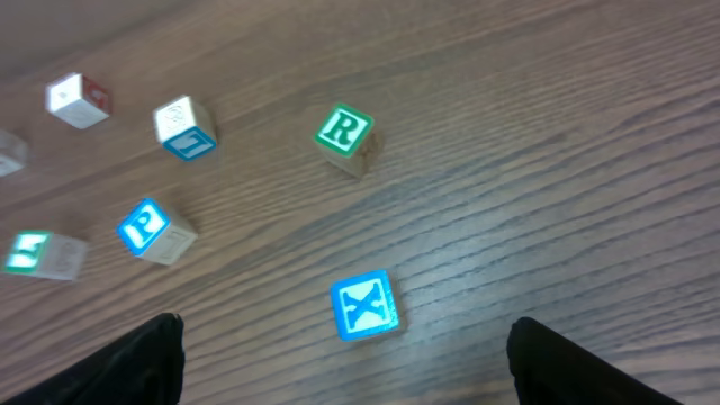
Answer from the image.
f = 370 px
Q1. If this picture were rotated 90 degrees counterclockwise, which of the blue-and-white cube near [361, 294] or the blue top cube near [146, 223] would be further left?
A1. The blue top cube

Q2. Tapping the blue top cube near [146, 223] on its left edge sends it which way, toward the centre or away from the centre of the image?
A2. Toward the centre

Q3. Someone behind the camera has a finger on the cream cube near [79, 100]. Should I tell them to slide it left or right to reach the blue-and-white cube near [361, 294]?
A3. Right

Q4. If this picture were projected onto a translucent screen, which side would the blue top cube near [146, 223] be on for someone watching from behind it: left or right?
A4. Right

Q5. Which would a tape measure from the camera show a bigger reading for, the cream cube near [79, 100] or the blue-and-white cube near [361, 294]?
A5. The cream cube

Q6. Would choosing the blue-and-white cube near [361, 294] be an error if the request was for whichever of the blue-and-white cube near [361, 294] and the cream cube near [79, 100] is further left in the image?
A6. Yes

